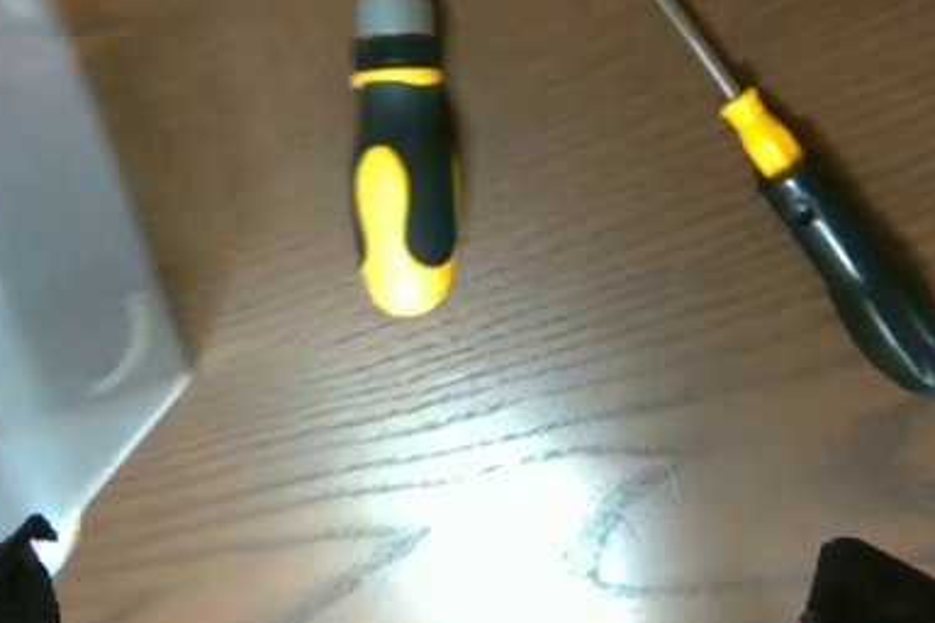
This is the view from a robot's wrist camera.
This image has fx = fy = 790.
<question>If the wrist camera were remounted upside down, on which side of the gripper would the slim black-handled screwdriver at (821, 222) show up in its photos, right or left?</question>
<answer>left</answer>
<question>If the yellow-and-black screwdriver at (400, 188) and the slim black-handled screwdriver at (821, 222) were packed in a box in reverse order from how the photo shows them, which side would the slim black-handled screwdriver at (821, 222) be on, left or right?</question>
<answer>left</answer>
